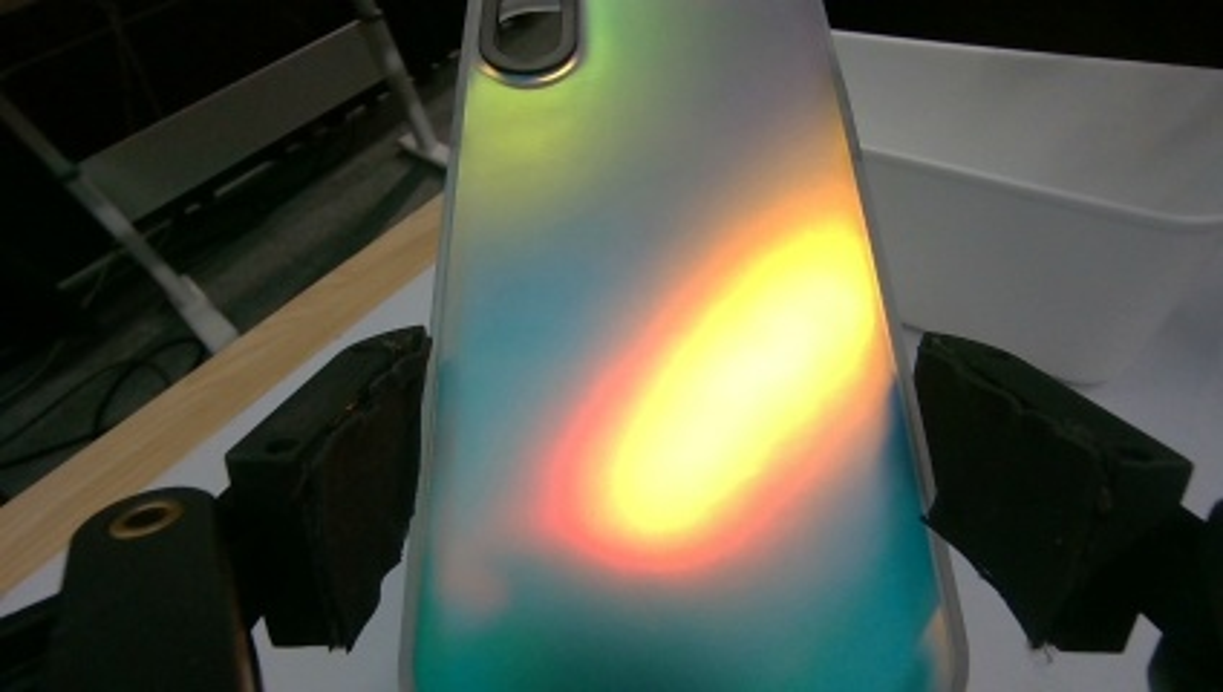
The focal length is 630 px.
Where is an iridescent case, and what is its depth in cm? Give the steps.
Position in the image: (673, 540)
Endpoints: (436, 346), (892, 346)
Span in the image = 892 - 436 = 456 px
Physical span ≈ 6.4 cm
Depth = focal length · physical span / span in the image = 630 · 6.4 / 456 = 8.8 cm
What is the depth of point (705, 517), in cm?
8.2
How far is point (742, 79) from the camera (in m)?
0.102
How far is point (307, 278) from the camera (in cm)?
157.5
